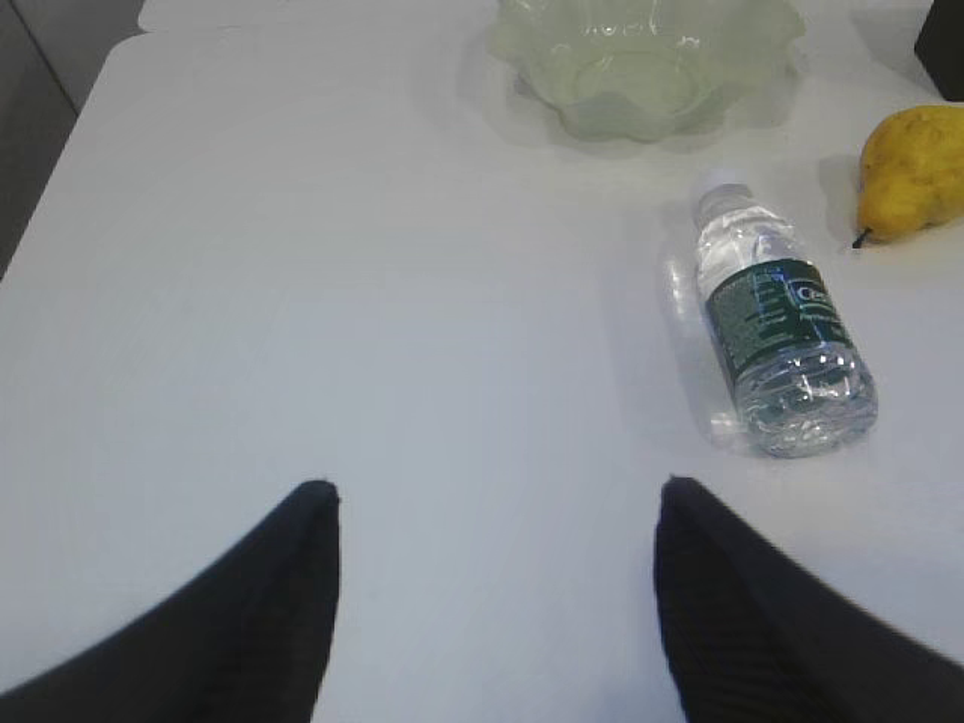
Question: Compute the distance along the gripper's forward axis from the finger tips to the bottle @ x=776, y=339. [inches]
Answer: 8.9

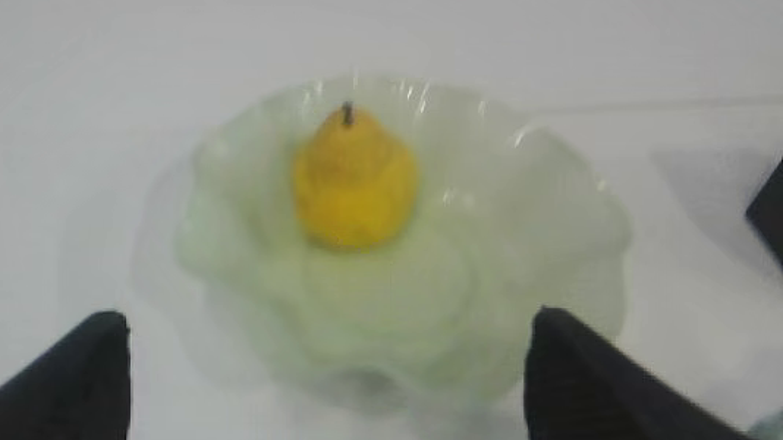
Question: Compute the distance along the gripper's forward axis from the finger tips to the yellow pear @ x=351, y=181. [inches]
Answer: 9.2

